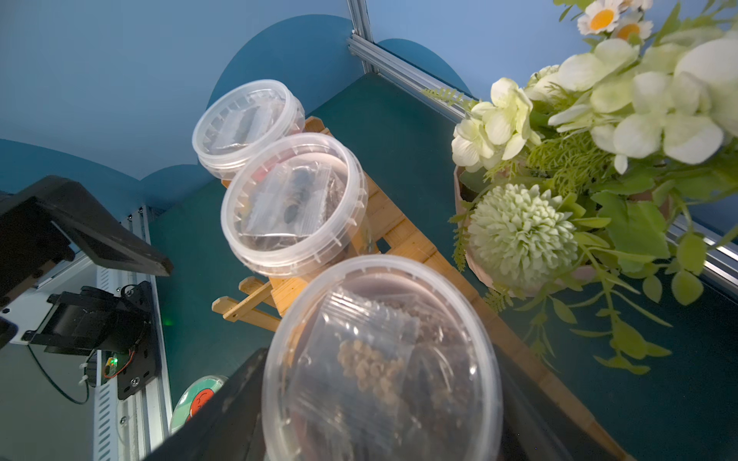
In which lateral direction, left or right, does the lid @ (288, 229) sit relative to the gripper? Return JSON.

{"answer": "left"}

Would the lid @ (288, 229) remain out ahead of the end effector after it moves 3 in forward? Return JSON.

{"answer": false}

